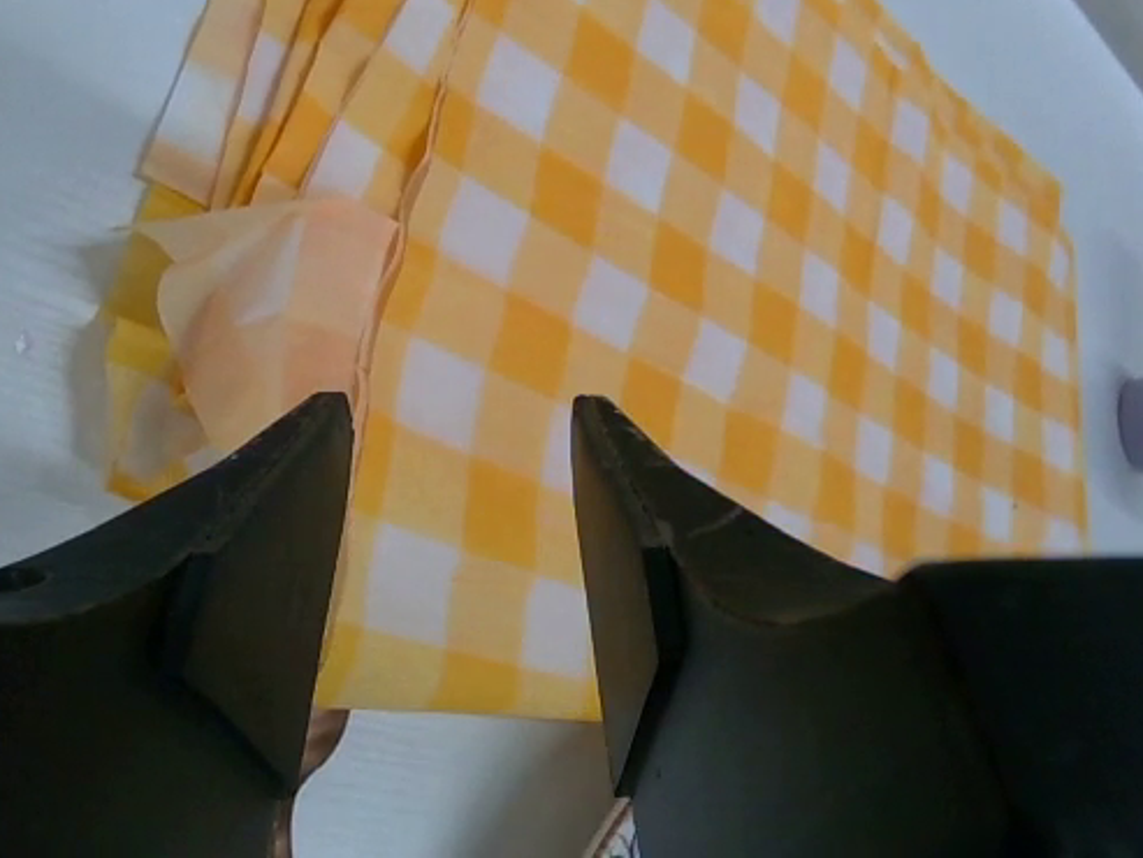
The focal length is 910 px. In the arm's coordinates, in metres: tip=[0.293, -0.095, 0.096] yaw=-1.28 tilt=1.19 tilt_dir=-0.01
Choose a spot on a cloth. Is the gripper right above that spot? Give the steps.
Cloth: at (689, 163)
Spot straight below the gripper: (262, 441)
Offset right in the picture ≈ 0.147 m
Offset up in the picture ≈ 0.100 m
Picture right, in the arm's axes = (cos(yaw), sin(yaw)) = (cos(-1.28), sin(-1.28)) = (0.287, -0.958)
Picture up, in the arm's axes = (-sin(yaw), cos(yaw)) = (0.958, 0.287)
Move = offset right × picture right + offset up × picture up = 0.147 × (0.287, -0.958) + 0.100 × (0.958, 0.287) = (0.138, -0.112) m
New position = tip + move = (0.293, -0.095) + (0.138, -0.112) = (0.431, -0.207) m
Distance to move = √(0.138² + (-0.112)²) = 0.178 m
Lined up (within 0.02 m)? 0.178 ≥ 0.02, so no
